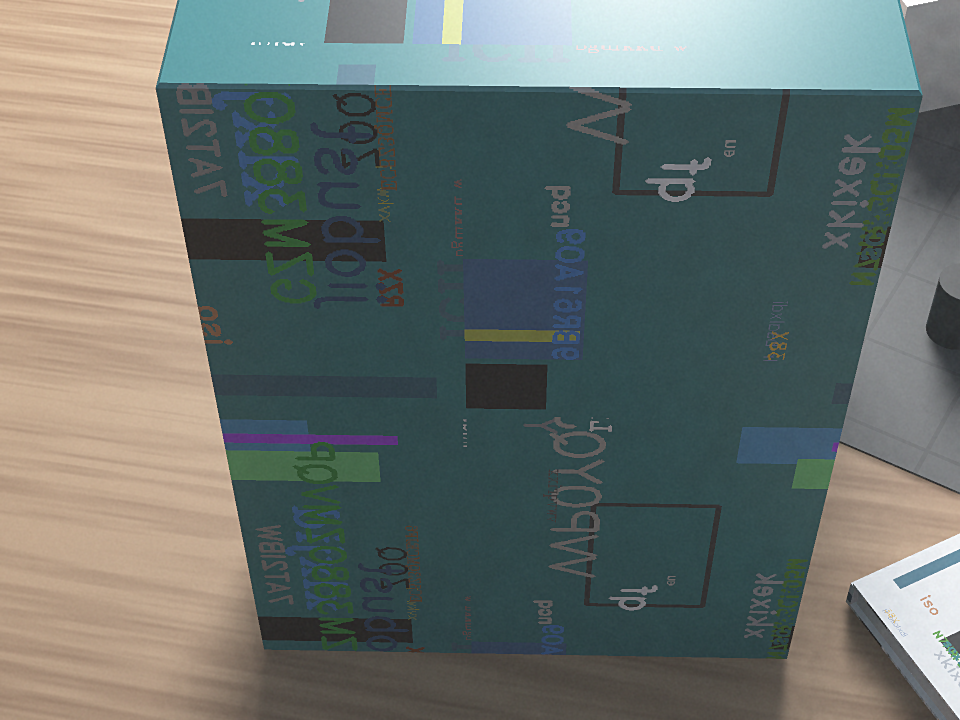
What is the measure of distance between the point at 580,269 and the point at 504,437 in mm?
62

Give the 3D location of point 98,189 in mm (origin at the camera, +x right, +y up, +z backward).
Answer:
(-145, 65, -629)

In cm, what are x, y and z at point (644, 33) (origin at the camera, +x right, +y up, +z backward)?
(3.4, 6.8, -34.5)

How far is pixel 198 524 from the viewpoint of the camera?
1.718ft

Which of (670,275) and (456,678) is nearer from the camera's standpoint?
(670,275)

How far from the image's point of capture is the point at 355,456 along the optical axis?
422 millimetres

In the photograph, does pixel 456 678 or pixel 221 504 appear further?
pixel 221 504

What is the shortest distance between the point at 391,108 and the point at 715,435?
0.128 meters

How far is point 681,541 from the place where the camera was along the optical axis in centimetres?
44.6

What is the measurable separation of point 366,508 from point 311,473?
2.0 centimetres

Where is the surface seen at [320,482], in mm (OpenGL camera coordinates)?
(-41, -32, -431)

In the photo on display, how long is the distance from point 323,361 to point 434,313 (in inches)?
1.26

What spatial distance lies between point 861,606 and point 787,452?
10.2 centimetres

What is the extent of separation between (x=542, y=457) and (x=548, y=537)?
0.034 meters

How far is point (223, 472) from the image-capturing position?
0.537 metres

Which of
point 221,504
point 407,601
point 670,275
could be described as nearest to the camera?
point 670,275

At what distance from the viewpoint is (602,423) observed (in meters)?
0.410

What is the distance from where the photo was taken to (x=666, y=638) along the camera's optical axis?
18.96 inches

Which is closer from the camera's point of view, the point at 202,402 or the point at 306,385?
the point at 306,385

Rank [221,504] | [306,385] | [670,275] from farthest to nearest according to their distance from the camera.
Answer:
[221,504]
[306,385]
[670,275]

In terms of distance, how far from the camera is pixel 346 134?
343 mm

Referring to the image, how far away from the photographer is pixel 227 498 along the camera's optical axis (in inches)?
20.88

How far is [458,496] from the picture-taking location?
43.4 centimetres
